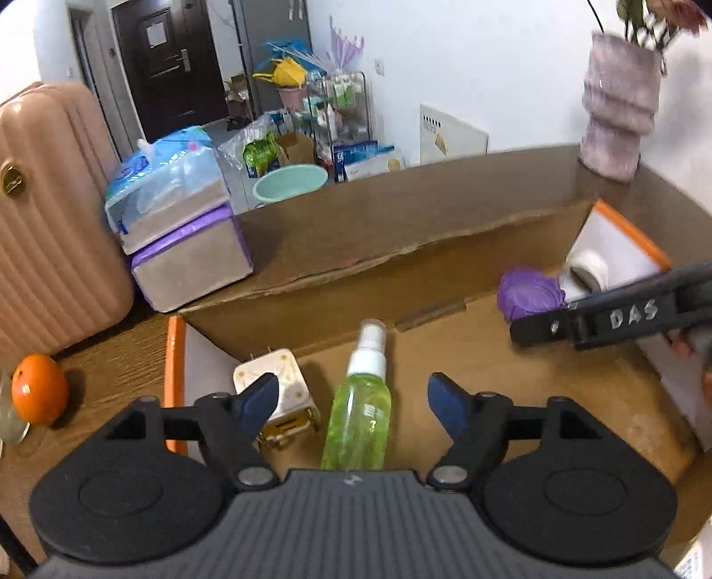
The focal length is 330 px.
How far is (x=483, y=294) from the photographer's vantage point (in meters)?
0.246

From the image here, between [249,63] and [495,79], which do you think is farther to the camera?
[249,63]

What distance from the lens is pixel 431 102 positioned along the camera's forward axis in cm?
114.6

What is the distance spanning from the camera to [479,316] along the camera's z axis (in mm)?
234

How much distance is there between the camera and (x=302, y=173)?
1.765 metres

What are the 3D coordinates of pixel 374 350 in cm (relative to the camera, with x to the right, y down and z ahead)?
(1.2, 3.1, 19.3)

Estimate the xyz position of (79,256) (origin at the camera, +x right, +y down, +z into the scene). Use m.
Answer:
(-0.213, -0.031, 0.190)

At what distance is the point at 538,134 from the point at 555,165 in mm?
461

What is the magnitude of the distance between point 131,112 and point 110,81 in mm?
594

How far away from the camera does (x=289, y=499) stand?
0.052 metres

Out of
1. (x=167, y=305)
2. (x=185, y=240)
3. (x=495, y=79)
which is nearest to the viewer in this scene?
(x=185, y=240)

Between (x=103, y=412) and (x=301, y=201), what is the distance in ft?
0.996

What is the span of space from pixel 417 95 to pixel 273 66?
1480 mm

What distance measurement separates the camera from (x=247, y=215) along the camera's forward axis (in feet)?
1.199

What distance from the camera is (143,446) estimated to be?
60mm

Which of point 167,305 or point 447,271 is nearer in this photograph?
point 447,271

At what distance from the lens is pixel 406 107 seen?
1.319m

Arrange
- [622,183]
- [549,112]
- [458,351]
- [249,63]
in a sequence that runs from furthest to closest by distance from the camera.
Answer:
[249,63]
[549,112]
[622,183]
[458,351]

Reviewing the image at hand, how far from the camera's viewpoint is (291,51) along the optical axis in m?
1.793

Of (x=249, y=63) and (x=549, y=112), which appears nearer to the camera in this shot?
(x=549, y=112)

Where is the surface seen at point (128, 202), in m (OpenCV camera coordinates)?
(-0.173, -0.072, 0.204)

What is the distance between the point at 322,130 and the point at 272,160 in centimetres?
49.5

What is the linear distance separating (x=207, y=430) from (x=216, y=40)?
178.48 inches
